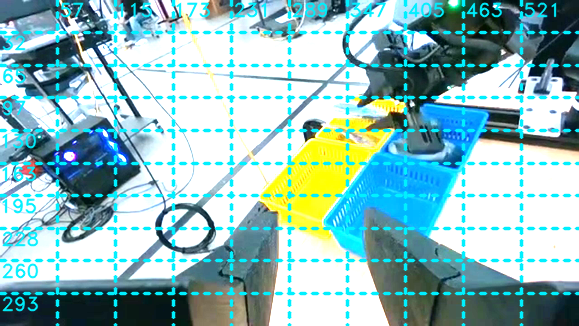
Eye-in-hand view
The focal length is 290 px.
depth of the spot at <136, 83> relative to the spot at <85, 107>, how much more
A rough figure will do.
About 0.8 m.

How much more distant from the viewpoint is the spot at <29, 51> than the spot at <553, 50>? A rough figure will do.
About 1.3 m.

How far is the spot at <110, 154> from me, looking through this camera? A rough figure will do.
About 2.1 m.

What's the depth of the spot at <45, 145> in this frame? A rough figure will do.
About 1.8 m.

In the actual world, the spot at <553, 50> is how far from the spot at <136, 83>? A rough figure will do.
About 4.3 m.

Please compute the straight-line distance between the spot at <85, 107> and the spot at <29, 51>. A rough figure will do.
About 1.2 m.

